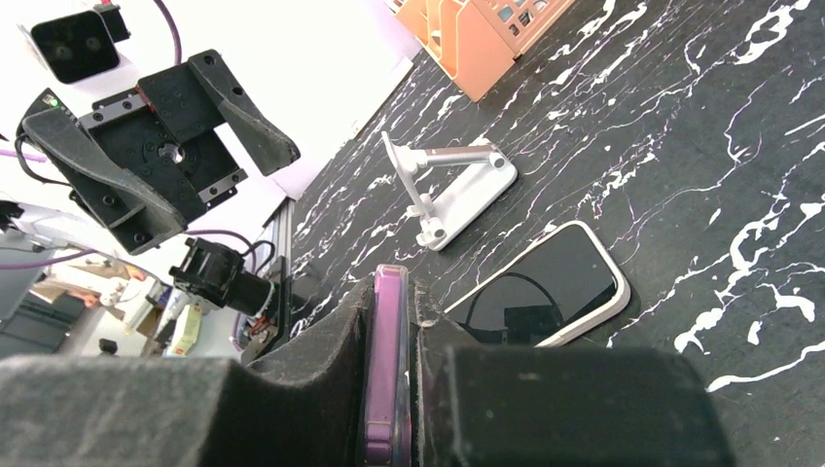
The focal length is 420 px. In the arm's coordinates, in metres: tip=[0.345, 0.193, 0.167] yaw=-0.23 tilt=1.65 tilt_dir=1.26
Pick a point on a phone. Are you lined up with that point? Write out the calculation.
Phone: pixel (559, 289)
Where the gripper would land, going straight down: (600, 415)
Error right in the image ≈ 0.006 m (as if seen from straight overhead; perspective puts the point's pixel left of the landing spot)
Error up in the image ≈ 0.077 m
Image right, in the arm's axes = (cos(yaw), sin(yaw)) = (cos(-0.23), sin(-0.23)) = (0.974, -0.228)
Image up, in the arm's axes = (-sin(yaw), cos(yaw)) = (0.228, 0.974)
Move = error right × image right + error up × image up = 0.006 × (0.974, -0.228) + 0.077 × (0.228, 0.974) = (0.023, 0.074) m
New position = tip + move = (0.345, 0.193) + (0.023, 0.074) = (0.368, 0.267) m
Distance to move = √(0.023² + 0.074²) = 0.077 m
Lined up (within 0.02 m)? 0.077 ≥ 0.02, so no
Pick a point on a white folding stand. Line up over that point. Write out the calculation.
White folding stand: pixel (445, 213)
Where the gripper would land, going straight down: (600, 415)
Error right in the image ≈ -0.081 m
Error up in the image ≈ 0.223 m
Image right, in the arm's axes = (cos(yaw), sin(yaw)) = (cos(-0.23), sin(-0.23)) = (0.974, -0.228)
Image up, in the arm's axes = (-sin(yaw), cos(yaw)) = (0.228, 0.974)
Move = error right × image right + error up × image up = -0.081 × (0.974, -0.228) + 0.223 × (0.228, 0.974) = (-0.028, 0.236) m
New position = tip + move = (0.345, 0.193) + (-0.028, 0.236) = (0.317, 0.429) m
Distance to move = √((-0.028)² + 0.236²) = 0.238 m
Lined up before the move (within 0.02 m)? 0.238 ≥ 0.02, so no
